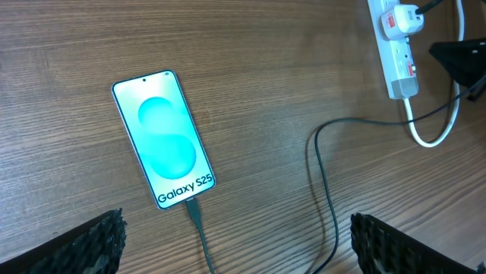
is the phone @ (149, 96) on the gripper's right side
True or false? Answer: False.
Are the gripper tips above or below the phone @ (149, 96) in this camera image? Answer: Below.
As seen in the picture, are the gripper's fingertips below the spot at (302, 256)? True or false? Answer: False.
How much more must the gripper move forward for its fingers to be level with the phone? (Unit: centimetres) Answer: Around 19.1cm.
